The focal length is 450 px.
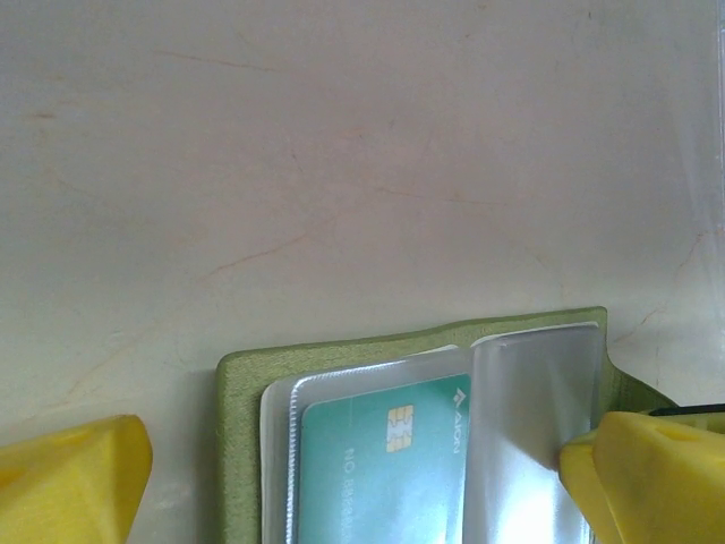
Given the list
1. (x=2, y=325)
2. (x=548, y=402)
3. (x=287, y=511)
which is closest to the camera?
(x=2, y=325)

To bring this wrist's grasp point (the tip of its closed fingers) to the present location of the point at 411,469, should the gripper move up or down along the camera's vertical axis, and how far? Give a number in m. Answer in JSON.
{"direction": "down", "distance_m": 0.019}

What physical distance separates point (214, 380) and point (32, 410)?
3.6 cm

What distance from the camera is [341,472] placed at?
0.110 meters

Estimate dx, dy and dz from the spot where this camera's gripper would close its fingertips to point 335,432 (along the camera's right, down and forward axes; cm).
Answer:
(-0.8, 0.5, 1.6)

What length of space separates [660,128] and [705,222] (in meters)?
0.062

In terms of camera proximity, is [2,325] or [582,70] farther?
[582,70]

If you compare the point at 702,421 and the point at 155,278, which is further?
the point at 702,421

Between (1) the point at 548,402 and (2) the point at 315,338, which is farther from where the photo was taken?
(1) the point at 548,402

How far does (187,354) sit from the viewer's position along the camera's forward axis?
0.102 metres

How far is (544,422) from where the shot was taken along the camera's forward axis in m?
0.159

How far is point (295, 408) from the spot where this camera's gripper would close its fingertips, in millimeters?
22

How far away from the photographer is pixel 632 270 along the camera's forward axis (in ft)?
0.635

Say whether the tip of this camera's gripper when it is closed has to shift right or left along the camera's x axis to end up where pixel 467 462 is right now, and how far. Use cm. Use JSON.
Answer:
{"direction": "right", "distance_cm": 3.1}

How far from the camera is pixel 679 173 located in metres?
0.209

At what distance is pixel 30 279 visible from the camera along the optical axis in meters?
0.087

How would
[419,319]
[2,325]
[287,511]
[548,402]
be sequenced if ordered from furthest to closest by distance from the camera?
1. [548,402]
2. [419,319]
3. [287,511]
4. [2,325]

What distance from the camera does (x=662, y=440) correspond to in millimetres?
75

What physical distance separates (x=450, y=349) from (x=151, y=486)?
0.086 meters

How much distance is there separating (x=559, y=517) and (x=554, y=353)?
64 millimetres

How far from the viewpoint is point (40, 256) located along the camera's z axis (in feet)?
0.286

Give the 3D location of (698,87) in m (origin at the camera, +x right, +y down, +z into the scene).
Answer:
(0.161, -0.088, 0.212)

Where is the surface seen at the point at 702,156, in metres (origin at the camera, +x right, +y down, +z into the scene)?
(0.169, -0.057, 0.219)

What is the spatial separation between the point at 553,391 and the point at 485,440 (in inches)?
1.47

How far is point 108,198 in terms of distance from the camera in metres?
0.092

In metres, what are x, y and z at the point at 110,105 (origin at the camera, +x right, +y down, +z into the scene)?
(-0.052, -0.034, 0.092)

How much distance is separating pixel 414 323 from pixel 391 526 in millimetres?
56
